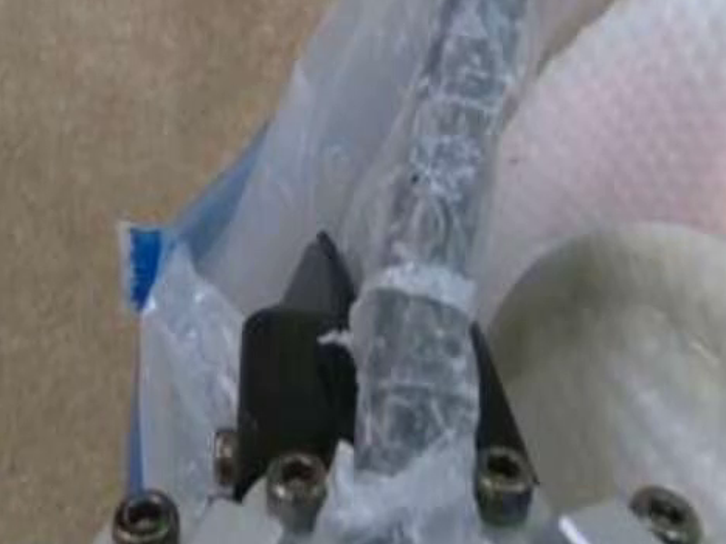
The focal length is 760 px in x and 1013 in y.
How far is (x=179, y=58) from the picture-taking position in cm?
49.7

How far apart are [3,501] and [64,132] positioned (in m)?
0.174

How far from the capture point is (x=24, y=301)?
409 millimetres

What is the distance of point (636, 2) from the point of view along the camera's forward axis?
0.509ft

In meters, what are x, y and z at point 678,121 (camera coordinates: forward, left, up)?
(0.158, -0.062, 0.022)

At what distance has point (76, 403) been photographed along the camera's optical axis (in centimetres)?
39.8

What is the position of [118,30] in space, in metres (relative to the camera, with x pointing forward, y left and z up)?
(0.491, 0.161, 0.120)

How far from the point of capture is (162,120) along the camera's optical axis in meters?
0.476

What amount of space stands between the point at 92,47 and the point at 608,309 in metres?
0.412

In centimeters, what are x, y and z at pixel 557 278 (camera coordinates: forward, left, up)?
(16.1, -3.9, -0.1)

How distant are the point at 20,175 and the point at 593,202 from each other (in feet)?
1.215

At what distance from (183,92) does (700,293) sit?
15.80 inches

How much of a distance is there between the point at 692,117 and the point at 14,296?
0.361 m

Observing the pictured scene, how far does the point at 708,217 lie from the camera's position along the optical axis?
6.37 inches

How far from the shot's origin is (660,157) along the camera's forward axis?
0.525 feet

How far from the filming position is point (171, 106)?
482 mm

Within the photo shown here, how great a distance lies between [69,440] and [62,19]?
0.216 metres

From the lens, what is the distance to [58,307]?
41.3cm
